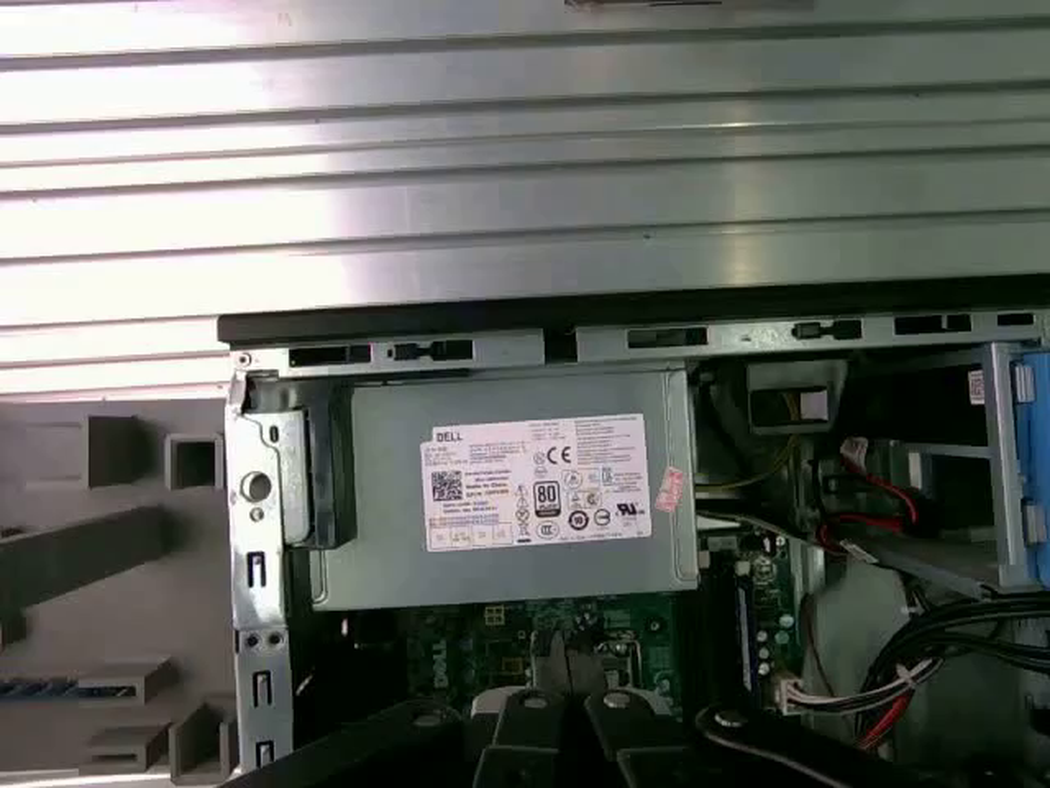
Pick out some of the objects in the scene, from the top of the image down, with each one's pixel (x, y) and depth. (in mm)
blue plastic part: [1032, 419]; 220 mm
silver power supply unit: [532, 483]; 224 mm
black cable bundle: [932, 636]; 312 mm
green motherboard: [771, 641]; 358 mm
green motherboard: [455, 654]; 360 mm
red wire: [894, 713]; 313 mm

